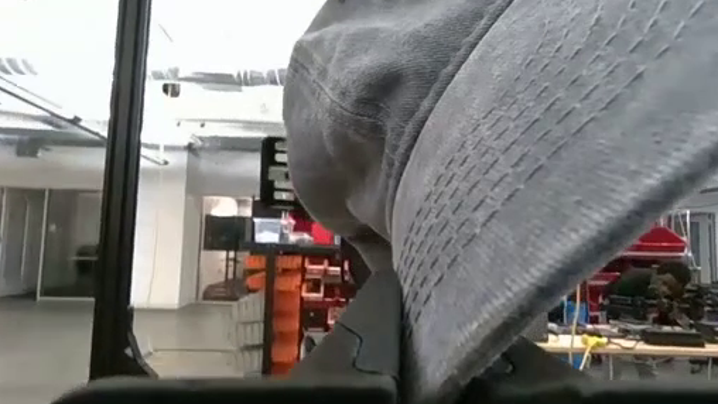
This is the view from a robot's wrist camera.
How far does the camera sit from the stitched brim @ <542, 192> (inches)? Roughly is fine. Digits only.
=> 3
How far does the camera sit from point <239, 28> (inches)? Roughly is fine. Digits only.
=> 142
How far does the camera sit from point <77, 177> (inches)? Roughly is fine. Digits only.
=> 190
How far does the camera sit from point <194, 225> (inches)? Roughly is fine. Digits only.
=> 202
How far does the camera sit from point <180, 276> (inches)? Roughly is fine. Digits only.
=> 199
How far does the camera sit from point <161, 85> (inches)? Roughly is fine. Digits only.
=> 167
